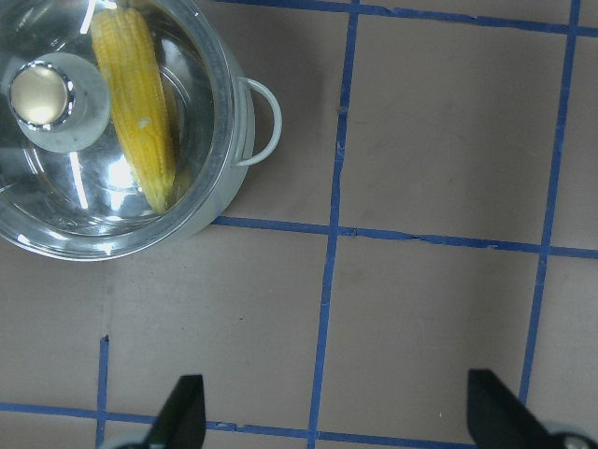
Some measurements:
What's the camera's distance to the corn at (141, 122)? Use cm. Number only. 38.0
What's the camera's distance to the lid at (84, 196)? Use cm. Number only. 39.8
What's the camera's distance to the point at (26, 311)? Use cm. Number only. 48.8
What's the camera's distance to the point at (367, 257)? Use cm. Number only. 48.1
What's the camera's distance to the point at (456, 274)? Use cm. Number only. 48.3
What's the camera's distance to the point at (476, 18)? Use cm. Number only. 46.1
